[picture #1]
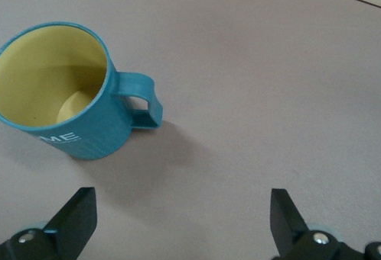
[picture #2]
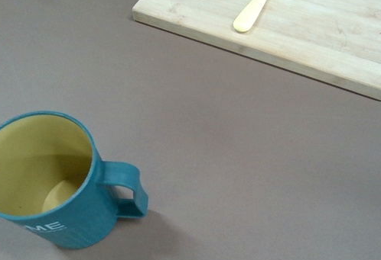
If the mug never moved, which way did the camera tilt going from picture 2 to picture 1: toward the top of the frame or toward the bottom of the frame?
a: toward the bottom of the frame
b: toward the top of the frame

a

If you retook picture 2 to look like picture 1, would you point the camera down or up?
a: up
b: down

b

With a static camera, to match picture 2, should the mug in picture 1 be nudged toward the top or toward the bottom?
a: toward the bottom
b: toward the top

a

